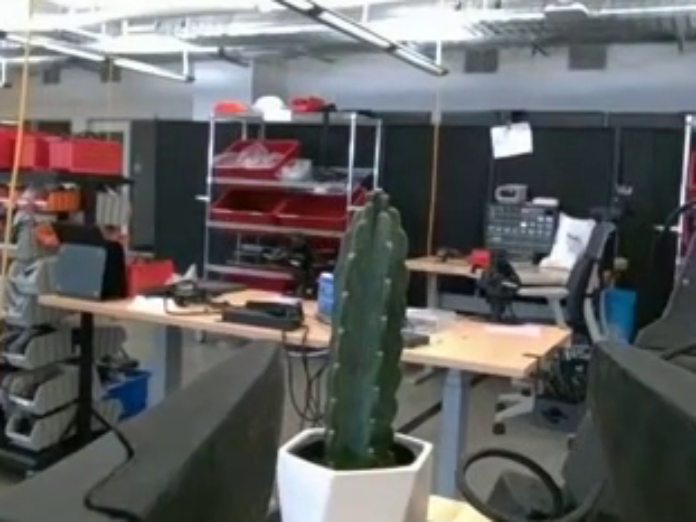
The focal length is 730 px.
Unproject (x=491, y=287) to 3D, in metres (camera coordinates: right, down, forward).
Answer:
(0.552, 0.103, 2.774)

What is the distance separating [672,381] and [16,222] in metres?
3.00

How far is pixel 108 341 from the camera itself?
3.12 metres

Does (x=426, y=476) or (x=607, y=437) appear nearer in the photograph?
(x=607, y=437)

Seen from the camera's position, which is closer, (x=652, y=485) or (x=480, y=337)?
(x=652, y=485)

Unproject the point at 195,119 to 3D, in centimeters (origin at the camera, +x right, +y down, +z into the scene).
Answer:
(-110.6, -103.0, 532.2)

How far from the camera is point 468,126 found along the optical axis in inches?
186.40

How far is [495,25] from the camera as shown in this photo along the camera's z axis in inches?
191.71

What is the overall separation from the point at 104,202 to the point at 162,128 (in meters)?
2.58

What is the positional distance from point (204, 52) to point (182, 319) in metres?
3.52

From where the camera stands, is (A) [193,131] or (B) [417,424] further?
(A) [193,131]

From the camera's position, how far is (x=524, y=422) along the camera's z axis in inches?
143.95

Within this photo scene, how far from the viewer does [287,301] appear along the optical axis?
259.2 centimetres

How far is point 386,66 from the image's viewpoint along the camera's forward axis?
205.17 inches

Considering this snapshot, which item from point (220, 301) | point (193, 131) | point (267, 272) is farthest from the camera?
point (193, 131)

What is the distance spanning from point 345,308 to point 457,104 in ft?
15.21

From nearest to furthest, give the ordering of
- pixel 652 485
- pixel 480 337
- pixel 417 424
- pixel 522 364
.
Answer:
pixel 652 485 < pixel 522 364 < pixel 480 337 < pixel 417 424

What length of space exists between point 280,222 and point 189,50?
155.1cm

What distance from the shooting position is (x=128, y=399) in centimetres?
330.3

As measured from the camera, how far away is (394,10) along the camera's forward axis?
4894mm

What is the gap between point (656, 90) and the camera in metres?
4.62

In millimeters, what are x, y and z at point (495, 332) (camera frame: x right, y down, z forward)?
(489, 236, 2385)

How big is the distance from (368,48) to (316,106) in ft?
2.03
